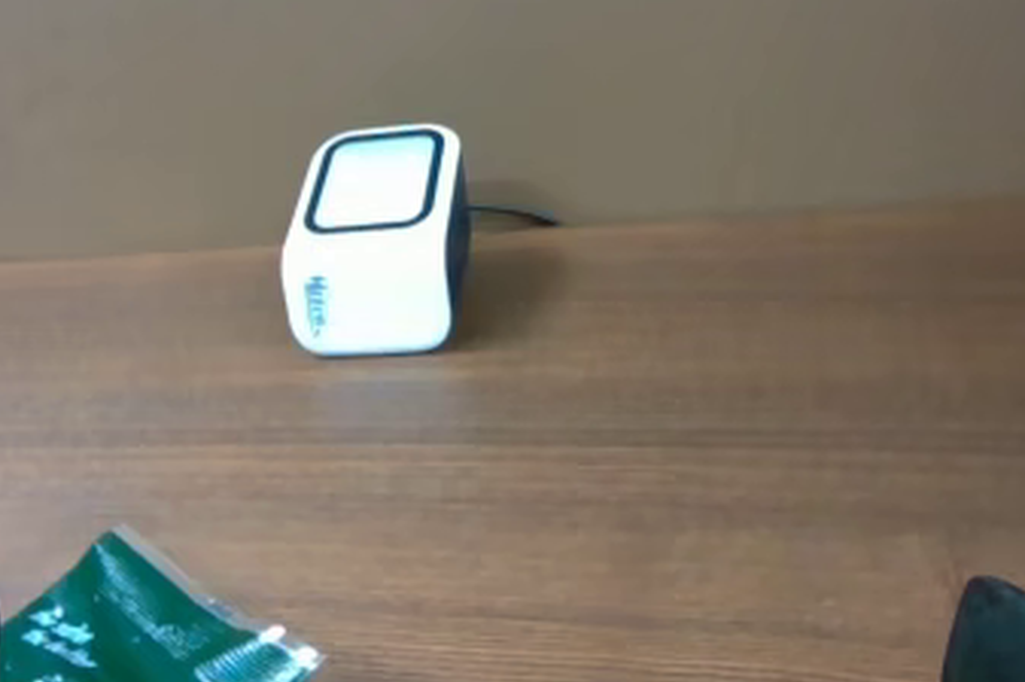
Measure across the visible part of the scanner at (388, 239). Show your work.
Actual size ≈ 13.8 cm
Endpoints: (298, 341), (465, 155)
Size in the image = √((465 - 298)² + (341 - 155)²) = 250 px
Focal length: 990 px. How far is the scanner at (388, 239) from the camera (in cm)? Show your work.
Depth = focal length · actual size / size in the image = 990 · 13.8 / 250 = 54.6 cm
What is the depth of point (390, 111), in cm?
63.7
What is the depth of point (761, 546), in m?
0.363
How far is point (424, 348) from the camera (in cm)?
52.8
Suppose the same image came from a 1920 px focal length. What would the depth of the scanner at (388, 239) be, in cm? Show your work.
Depth = focal length · actual size / size in the image = 1920 · 13.8 / 250 = 106.0 cm
